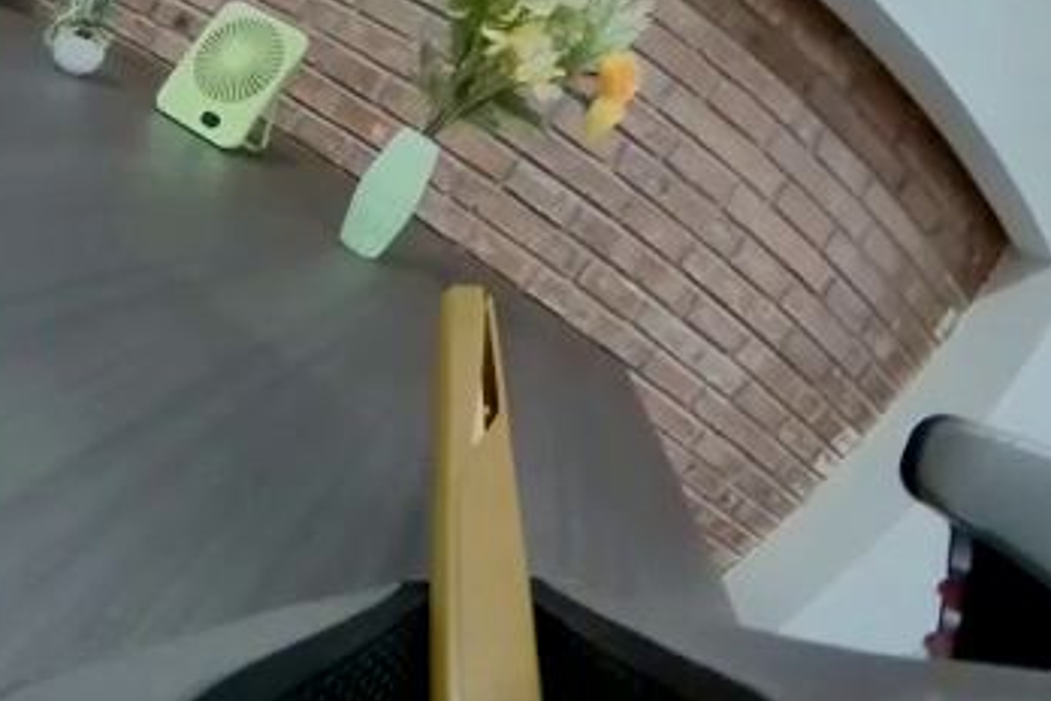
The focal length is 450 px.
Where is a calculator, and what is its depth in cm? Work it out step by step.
Location: (475, 500)
Edge pixels: (430, 575), (530, 575)
Size in the image = 530 - 430 = 100 px
Actual size ≈ 2.2 cm
Depth = focal length * actual size / size in the image = 450 * 2.2 / 100 = 9.9 cm
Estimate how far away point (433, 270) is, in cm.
54.1
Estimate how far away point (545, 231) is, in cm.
71.4
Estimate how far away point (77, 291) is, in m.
0.171
